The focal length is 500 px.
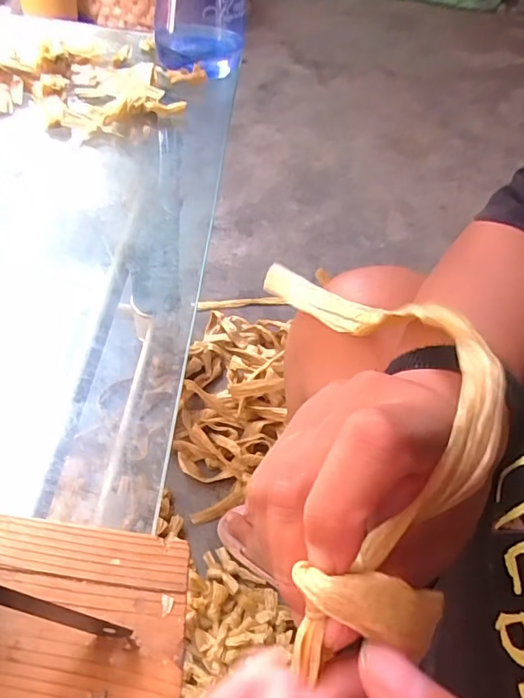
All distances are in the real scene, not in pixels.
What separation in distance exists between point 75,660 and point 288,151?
1.53 m

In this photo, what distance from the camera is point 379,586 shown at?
13.2 cm

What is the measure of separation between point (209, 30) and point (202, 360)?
0.47m

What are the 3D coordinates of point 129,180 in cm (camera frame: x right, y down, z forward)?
(-12.5, -14.7, 47.6)

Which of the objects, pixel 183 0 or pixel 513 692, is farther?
pixel 183 0

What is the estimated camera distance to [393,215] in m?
1.42

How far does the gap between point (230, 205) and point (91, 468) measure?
1.14 m

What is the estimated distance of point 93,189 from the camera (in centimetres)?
45.9

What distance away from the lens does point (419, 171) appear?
1617 mm

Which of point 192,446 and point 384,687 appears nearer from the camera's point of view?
point 384,687

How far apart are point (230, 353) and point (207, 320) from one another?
0.10m

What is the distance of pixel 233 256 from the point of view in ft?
3.93

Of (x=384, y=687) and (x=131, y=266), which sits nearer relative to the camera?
(x=384, y=687)

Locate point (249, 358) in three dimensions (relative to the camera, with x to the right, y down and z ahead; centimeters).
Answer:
(-3.2, 2.9, 93.1)

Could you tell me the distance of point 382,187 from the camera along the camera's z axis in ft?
4.96

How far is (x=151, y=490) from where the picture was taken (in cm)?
26.6

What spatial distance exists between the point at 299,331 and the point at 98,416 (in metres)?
0.20

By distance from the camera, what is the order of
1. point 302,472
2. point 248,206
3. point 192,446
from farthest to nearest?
point 248,206, point 192,446, point 302,472

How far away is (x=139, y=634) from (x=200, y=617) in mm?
473

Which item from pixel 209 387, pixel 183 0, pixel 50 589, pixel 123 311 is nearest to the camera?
pixel 50 589

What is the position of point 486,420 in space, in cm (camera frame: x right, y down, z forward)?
(6.9, 2.5, 16.5)

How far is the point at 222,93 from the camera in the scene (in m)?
0.67

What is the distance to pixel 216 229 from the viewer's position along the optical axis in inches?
48.93
